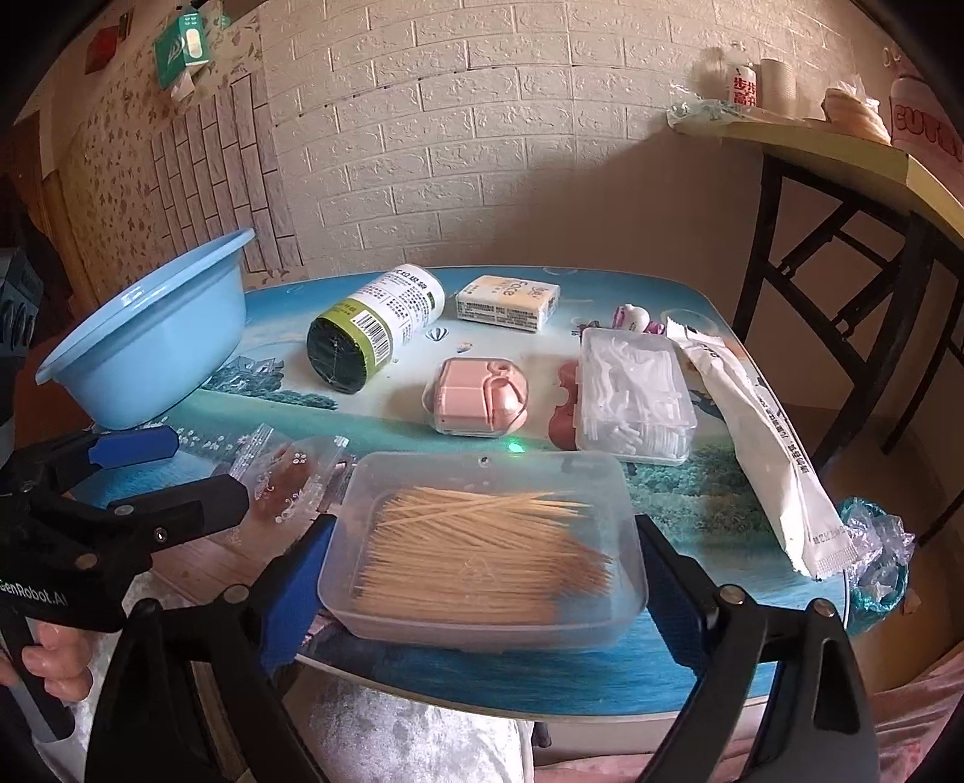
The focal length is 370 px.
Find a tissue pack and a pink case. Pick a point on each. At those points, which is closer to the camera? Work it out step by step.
Tissue pack: pixel (509, 301), depth ≈ 23.9 cm
Pink case: pixel (478, 394), depth ≈ 15.9 cm
Comparison: 15.9 < 23.9
Closer to the camera: pink case
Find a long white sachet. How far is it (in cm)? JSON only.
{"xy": [765, 446], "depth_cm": 12.7}
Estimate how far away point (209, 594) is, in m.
0.111
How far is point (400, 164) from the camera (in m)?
0.641
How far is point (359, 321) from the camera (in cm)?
18.6
